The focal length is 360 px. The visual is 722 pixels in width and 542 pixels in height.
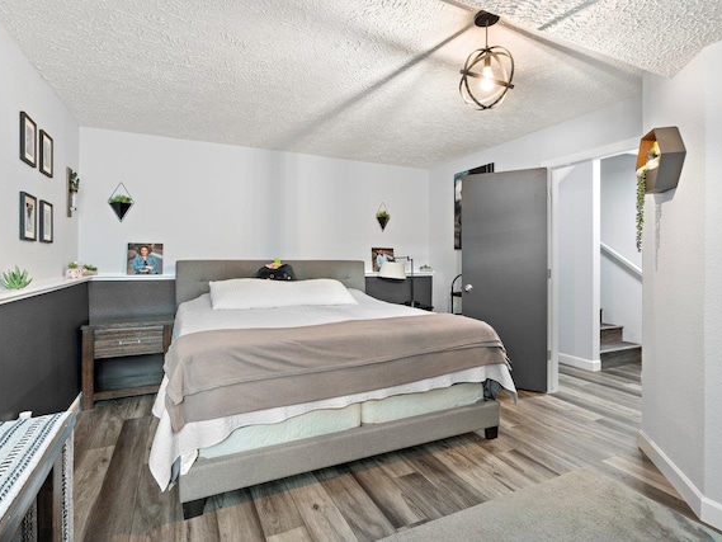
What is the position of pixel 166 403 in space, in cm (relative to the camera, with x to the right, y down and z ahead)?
(-91, 62, 166)

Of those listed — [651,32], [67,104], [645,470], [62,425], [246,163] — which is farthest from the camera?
[246,163]

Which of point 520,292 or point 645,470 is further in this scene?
point 520,292

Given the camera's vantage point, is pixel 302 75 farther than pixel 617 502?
Yes

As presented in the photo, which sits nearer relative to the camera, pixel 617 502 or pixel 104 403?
pixel 617 502

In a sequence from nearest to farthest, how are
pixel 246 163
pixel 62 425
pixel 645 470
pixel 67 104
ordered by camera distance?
1. pixel 62 425
2. pixel 645 470
3. pixel 67 104
4. pixel 246 163

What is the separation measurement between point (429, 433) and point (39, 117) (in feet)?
10.9

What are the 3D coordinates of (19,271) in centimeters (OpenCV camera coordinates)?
(-197, 0, 203)

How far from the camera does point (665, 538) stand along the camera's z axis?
1.60 metres

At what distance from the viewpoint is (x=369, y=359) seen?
2.05m

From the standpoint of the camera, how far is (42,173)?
7.90 feet

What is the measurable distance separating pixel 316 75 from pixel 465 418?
252 cm

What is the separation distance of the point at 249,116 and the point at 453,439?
3.09m

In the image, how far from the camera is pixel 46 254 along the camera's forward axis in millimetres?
2508

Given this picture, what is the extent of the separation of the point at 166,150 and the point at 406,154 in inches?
105

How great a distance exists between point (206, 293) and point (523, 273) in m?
3.18

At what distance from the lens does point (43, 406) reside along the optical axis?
86.4 inches

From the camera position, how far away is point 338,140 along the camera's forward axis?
12.6 ft

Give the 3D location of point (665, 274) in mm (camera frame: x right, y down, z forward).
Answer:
(1790, 23, 2169)

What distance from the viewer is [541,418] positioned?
290 cm

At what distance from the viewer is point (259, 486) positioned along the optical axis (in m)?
1.97

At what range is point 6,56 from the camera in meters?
1.92

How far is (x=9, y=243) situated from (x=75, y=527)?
4.92ft
